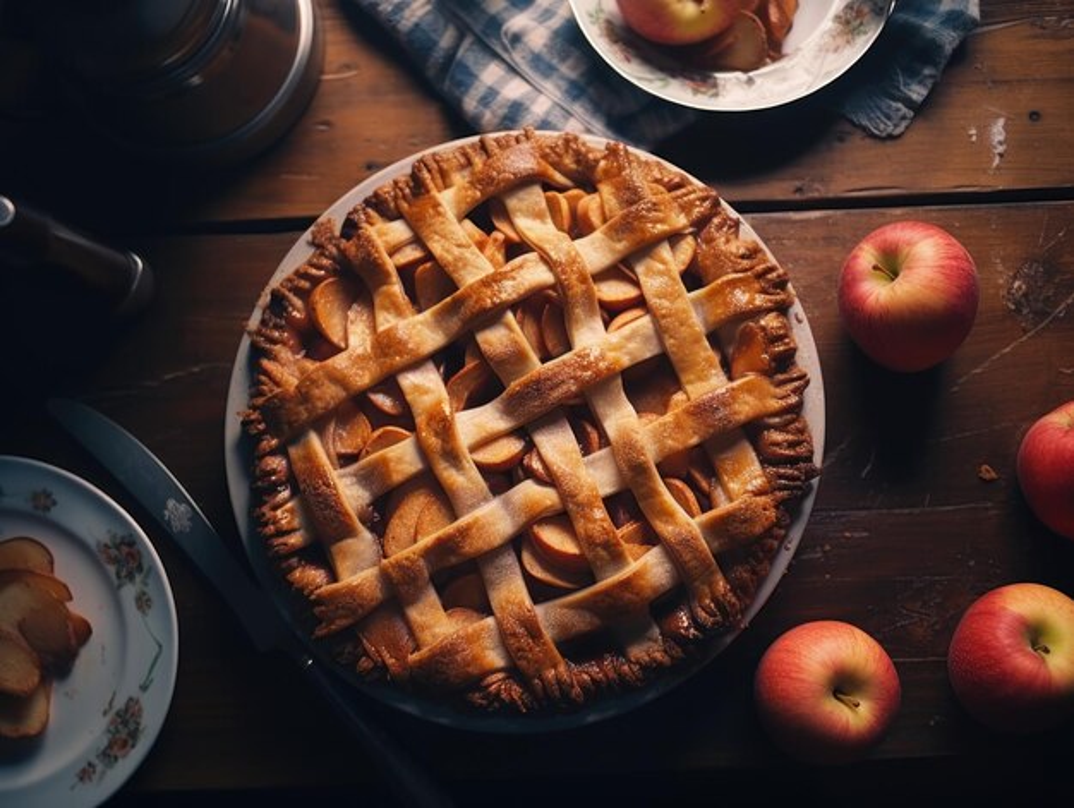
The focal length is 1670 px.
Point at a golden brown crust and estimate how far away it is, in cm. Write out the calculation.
Pixel: (513, 419)
Edge pixels: (380, 671), (678, 172)
Size in pixels = √((678 − 380)² + (671 − 172)²) = 581 px
True size ≈ 26.2 cm
Depth = focal length × true size / size in pixels = 1670 × 26.2 / 581 = 75.3 cm
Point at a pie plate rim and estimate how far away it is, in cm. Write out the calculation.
Pixel: (424, 702)
Edge pixels: (229, 429), (774, 589)
Size in pixels = √((774 − 229)² + (589 − 429)²) = 568 px
True size ≈ 26.3 cm
Depth = focal length × true size / size in pixels = 1670 × 26.3 / 568 = 77.3 cm
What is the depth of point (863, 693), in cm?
77.7
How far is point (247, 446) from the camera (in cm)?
77.9
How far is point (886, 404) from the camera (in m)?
0.835
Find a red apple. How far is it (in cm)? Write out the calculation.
Pixel: (908, 295)
Edge pixels: (903, 371), (913, 222)
Size in pixels = √((913 − 903)² + (371 − 222)²) = 149 px
True size ≈ 7.1 cm
Depth = focal length × true size / size in pixels = 1670 × 7.1 / 149 = 79.6 cm
